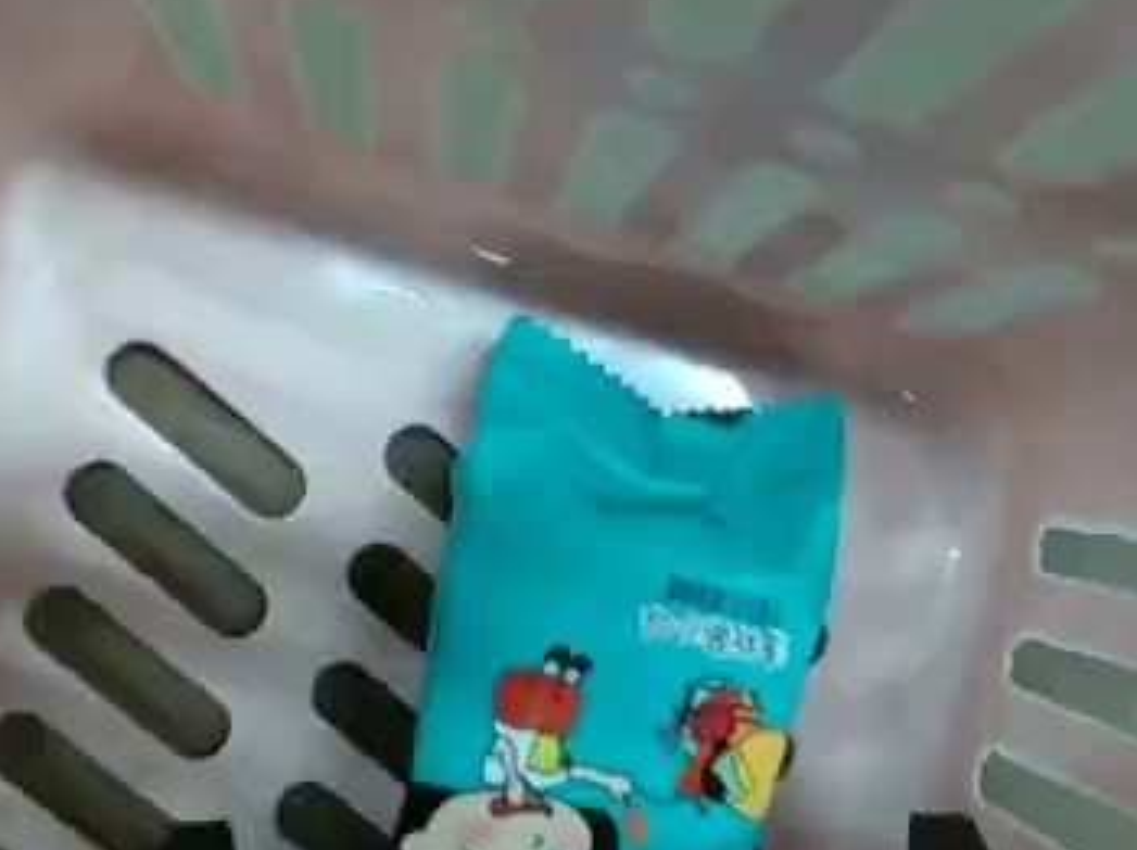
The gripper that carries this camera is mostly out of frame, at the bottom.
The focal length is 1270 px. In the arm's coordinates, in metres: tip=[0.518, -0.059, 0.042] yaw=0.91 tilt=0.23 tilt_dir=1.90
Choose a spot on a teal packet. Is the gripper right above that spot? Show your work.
Teal packet: at (588, 750)
Going straight down, the gripper lands at: (583, 837)
Error right in the image: about 0.000 m
Error up in the image: about 0.011 m
Image right, in the arm's axes = (cos(yaw), sin(yaw)) = (cos(0.91), sin(0.91)) = (0.614, 0.790)
Image up, in the arm's axes = (-sin(yaw), cos(yaw)) = (-0.790, 0.614)
Move = error right * image right + error up * image up = 0.000 * (0.614, 0.790) + 0.011 * (-0.790, 0.614) = (-0.009, 0.007) m
New position = tip + move = (0.518, -0.059) + (-0.009, 0.007) = (0.509, -0.052) m
Distance to move = sqrt((-0.009)^2 + 0.007^2) = 0.011 m
Lined up (within 0.02 m)? 0.011 < 0.02, so yes
